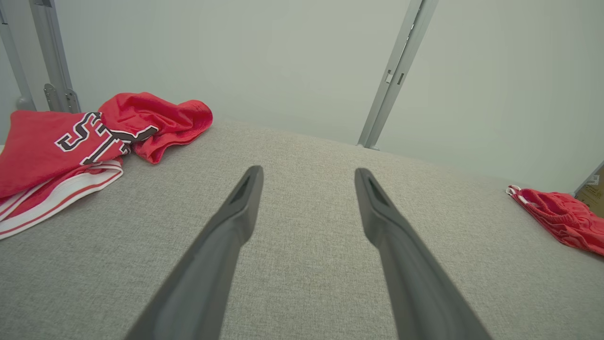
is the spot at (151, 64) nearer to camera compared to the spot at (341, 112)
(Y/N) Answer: Y.
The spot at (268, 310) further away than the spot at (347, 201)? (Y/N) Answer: N.
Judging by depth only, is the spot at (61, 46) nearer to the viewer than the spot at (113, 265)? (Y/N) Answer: N.
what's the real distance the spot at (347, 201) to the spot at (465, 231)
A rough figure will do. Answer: 163 mm.
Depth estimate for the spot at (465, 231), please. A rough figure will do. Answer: 297 mm.
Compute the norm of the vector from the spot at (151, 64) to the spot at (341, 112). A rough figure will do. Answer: 520 mm.
